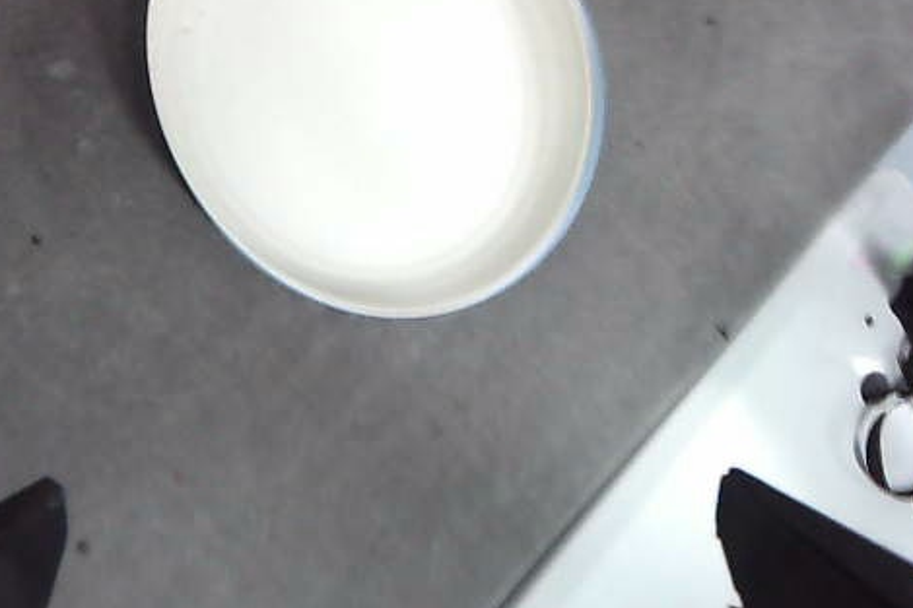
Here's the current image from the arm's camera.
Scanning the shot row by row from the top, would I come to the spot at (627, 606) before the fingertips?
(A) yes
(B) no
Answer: B
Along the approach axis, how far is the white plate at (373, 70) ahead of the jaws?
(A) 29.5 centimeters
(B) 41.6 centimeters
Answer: A
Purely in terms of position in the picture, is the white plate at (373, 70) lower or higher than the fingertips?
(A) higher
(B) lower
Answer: A
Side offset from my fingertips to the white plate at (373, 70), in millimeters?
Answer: 11 millimeters to the left
